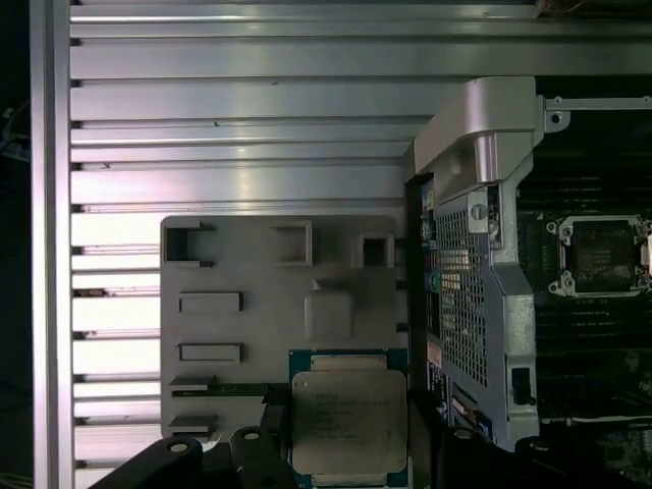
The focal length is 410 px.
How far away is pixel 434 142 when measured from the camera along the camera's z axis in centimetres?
27.7

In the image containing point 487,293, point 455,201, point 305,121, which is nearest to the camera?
point 487,293

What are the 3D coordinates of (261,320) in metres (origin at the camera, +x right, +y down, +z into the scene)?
(-0.058, 0.064, 0.372)

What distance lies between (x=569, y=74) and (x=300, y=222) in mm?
306

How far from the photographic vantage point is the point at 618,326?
1.208ft

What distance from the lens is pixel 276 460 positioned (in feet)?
0.321

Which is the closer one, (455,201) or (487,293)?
(487,293)

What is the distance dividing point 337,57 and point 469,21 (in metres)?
0.134

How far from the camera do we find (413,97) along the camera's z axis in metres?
0.386

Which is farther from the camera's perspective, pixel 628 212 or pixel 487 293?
pixel 628 212

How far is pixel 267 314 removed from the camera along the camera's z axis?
1.223ft

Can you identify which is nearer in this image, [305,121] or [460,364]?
[460,364]

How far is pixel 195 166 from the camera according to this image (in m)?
0.381

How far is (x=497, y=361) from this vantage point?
0.224 meters

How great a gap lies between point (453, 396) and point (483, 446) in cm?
25.3

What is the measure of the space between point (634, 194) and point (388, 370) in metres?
0.355

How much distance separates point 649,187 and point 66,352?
562 millimetres

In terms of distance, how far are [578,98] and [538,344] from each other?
232mm

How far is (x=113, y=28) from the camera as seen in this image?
0.381 metres

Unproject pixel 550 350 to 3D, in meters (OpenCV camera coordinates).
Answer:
(0.207, 0.092, 0.367)

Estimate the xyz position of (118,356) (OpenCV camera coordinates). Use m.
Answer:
(-0.192, 0.099, 0.375)

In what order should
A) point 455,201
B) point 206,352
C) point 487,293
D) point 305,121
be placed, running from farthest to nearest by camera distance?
point 305,121
point 206,352
point 455,201
point 487,293

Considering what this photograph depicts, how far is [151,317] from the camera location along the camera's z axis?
0.376 meters
